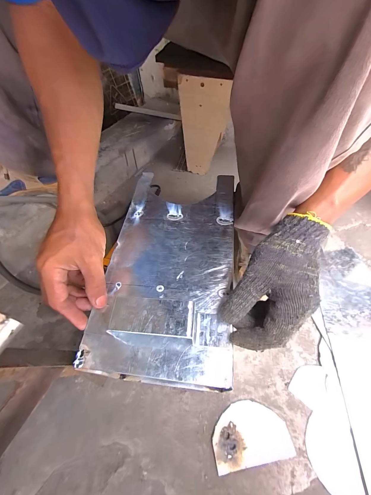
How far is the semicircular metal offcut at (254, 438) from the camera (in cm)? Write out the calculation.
Edge pixels: (212, 444), (286, 425)
Physical size: about 12.0 cm
Size in pixels = sqrt((286 - 212)^2 + (444 - 425)^2) = 76 px
Focal length: about 220 px
Distance = focal length * physical size / size in pixels = 220 * 12.0 / 76 = 34.7 cm
